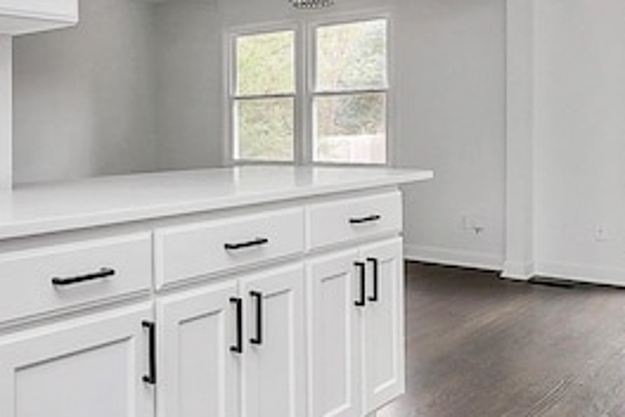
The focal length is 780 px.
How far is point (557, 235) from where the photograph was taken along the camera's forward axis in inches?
228

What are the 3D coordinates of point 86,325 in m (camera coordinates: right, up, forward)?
(-0.48, -0.25, 1.63)

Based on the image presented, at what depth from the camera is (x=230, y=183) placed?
2.38 metres

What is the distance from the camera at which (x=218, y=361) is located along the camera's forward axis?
198 centimetres

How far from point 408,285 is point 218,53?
337 cm

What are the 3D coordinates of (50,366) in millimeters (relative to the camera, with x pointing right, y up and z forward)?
(-541, -324, 1576)

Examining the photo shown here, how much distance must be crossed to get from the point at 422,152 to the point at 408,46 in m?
0.89

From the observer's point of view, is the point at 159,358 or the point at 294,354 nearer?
the point at 159,358

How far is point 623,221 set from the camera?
18.0 ft

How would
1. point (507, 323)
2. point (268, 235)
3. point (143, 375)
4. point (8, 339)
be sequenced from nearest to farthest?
point (8, 339) < point (143, 375) < point (268, 235) < point (507, 323)

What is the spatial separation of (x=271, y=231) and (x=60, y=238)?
698 mm

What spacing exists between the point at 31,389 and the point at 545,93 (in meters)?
4.89

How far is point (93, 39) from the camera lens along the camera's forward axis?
7506 millimetres

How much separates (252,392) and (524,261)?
408 centimetres

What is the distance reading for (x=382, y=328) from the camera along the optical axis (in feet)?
8.88

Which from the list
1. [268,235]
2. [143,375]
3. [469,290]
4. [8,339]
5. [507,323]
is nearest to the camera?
[8,339]

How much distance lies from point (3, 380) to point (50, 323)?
0.48ft

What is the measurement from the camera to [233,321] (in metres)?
2.01

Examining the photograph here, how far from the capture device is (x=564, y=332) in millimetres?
4327

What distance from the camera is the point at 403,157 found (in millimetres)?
6657

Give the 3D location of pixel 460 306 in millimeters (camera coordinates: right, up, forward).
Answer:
(877, -587, 4904)

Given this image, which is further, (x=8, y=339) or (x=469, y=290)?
(x=469, y=290)

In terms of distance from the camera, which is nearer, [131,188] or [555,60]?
[131,188]
